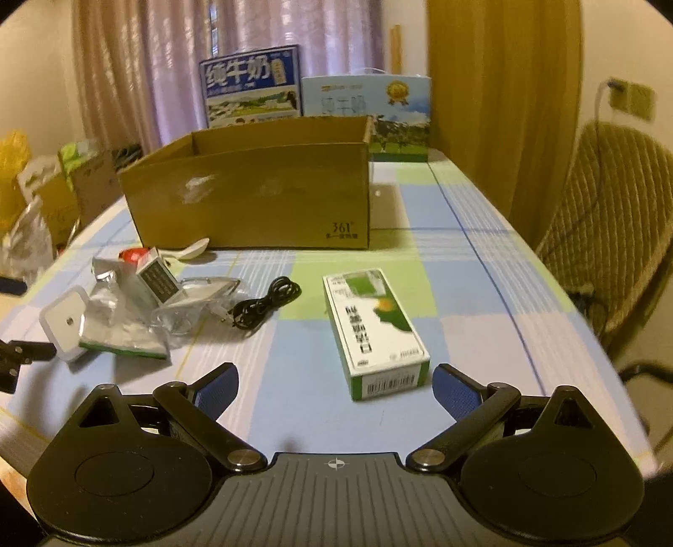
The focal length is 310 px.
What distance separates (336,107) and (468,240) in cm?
41.5

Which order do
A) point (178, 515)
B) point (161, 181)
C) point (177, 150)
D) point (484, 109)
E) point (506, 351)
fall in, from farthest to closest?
point (484, 109), point (177, 150), point (161, 181), point (506, 351), point (178, 515)

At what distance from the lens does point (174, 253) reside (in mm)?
396

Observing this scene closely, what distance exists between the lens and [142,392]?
8.65 inches

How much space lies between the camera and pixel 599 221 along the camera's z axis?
57.1 cm

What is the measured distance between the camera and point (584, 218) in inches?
24.74

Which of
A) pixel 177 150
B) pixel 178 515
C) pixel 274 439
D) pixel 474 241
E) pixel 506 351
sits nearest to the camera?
pixel 178 515

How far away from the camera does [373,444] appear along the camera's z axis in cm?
18.7

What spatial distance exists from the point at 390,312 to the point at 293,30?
1588 mm

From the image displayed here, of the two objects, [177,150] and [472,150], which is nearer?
[177,150]

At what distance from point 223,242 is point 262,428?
26.8 cm

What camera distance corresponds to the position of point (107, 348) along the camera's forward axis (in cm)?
21.0

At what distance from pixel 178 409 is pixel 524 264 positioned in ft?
1.283

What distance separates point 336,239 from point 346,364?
7.74 inches

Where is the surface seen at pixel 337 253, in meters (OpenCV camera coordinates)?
(0.004, -0.044, 0.375)

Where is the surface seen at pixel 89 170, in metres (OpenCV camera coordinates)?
(-1.064, -0.522, 0.991)

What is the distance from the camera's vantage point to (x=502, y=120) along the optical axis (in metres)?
0.688

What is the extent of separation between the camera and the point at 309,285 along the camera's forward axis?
331mm

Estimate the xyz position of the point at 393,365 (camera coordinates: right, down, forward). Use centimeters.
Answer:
(3.9, 4.9, 20.1)

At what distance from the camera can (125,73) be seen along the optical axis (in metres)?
1.171

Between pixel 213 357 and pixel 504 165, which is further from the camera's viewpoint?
pixel 504 165

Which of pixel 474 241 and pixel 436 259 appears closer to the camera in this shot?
pixel 436 259

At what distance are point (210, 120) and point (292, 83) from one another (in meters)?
0.206
